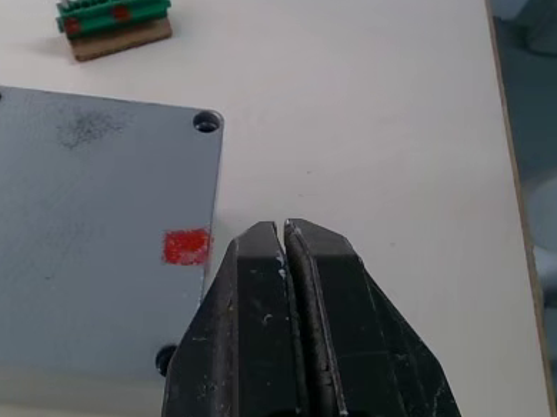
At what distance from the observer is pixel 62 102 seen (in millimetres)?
150

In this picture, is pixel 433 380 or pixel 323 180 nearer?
pixel 433 380

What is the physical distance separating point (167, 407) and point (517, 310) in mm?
174

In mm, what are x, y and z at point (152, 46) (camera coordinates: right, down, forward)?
(-54, -69, 236)

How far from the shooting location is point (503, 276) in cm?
21.0

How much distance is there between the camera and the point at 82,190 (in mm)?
138

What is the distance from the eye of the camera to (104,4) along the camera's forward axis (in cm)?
22.2

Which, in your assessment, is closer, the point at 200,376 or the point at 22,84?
the point at 200,376

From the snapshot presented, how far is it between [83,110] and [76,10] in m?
0.094

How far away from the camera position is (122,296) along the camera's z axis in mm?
126

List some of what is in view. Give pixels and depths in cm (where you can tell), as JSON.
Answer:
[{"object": "lid", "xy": [72, 213], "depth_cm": 13.4}, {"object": "grey box", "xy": [14, 382]}]

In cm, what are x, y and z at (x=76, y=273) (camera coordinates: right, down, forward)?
(-4.7, 1.5, 12.7)

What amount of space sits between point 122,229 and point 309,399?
83 millimetres

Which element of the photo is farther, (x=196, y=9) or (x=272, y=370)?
(x=196, y=9)

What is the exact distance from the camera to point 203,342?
66 millimetres

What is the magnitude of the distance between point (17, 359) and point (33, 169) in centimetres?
4.8

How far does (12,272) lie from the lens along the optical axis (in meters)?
0.125

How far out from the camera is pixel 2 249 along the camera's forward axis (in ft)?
0.417
